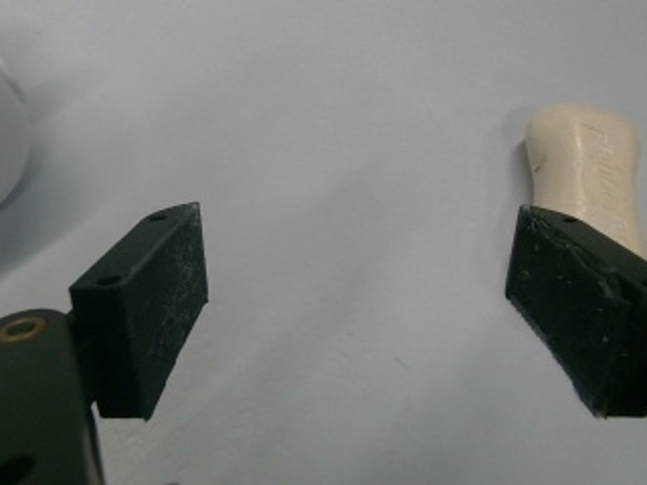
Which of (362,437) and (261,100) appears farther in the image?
(261,100)

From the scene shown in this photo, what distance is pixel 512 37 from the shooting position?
0.798 ft

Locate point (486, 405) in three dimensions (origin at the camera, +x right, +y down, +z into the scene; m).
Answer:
(0.066, 0.066, 0.175)

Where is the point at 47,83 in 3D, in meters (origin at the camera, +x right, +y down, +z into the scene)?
(-0.133, -0.076, 0.212)

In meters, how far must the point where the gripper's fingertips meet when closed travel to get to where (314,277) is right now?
0.084

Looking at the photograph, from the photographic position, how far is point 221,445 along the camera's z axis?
163mm

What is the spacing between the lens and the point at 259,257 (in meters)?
0.190

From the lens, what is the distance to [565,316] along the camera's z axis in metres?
0.085

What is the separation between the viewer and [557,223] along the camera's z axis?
3.67 inches

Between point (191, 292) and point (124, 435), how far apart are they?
0.324 ft

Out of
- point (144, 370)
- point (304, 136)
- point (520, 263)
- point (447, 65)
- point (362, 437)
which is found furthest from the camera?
point (447, 65)

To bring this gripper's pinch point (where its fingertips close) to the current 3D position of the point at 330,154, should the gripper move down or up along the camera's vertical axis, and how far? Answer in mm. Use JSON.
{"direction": "up", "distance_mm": 37}

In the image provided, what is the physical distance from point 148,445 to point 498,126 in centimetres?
21.3

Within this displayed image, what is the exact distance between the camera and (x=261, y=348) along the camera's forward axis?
177 millimetres

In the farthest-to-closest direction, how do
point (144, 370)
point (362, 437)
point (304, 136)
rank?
point (304, 136), point (362, 437), point (144, 370)

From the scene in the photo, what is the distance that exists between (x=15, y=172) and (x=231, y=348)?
0.352ft

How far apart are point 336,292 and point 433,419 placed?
0.063 m

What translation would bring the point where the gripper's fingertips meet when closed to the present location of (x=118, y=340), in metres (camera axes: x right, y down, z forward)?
(-0.040, 0.021, -0.034)

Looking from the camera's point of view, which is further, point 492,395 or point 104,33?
point 104,33

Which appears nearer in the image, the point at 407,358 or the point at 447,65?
the point at 407,358

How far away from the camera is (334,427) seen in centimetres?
16.8

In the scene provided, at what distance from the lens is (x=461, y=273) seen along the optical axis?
0.636 ft

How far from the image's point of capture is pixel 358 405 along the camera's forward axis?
172 mm

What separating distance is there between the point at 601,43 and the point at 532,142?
0.103 metres

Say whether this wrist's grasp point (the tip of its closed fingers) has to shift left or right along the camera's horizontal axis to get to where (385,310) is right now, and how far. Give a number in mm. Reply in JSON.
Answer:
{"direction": "right", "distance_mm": 20}

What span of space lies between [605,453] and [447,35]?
21.5 centimetres

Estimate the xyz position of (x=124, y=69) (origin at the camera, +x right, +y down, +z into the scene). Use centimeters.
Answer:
(-9.8, -8.6, 21.7)
